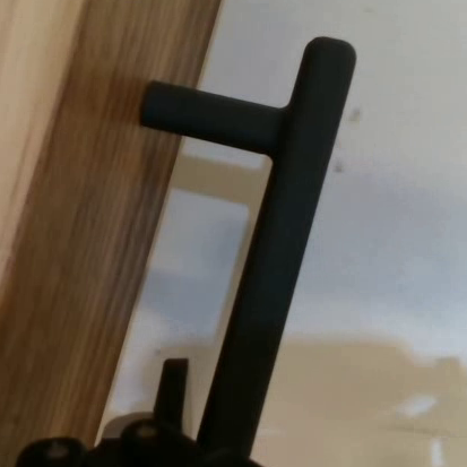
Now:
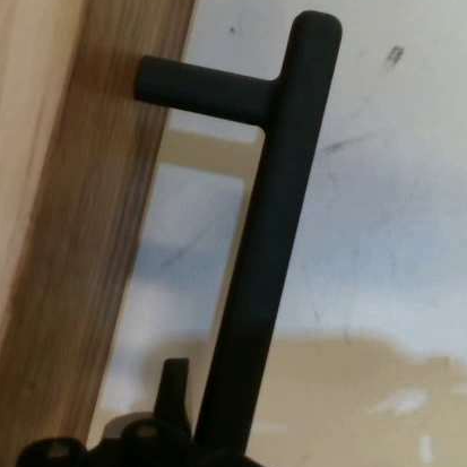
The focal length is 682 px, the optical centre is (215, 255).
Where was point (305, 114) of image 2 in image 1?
moved
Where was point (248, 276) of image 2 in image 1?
moved
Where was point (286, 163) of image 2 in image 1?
moved
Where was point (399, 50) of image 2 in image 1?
out of view
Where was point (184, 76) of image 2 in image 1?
moved
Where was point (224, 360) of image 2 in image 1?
moved
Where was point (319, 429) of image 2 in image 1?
out of view
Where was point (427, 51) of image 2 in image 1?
out of view
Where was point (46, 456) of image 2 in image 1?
on the gripper
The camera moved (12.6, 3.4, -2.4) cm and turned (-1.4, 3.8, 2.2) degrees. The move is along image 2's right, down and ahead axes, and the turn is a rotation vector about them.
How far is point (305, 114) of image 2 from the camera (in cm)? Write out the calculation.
In image 1: it moved, so can't triangulate
Estimated depth ~ 16.4 cm
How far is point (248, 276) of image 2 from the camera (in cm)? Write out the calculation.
In image 1: it moved, so can't triangulate
Estimated depth ~ 16.3 cm
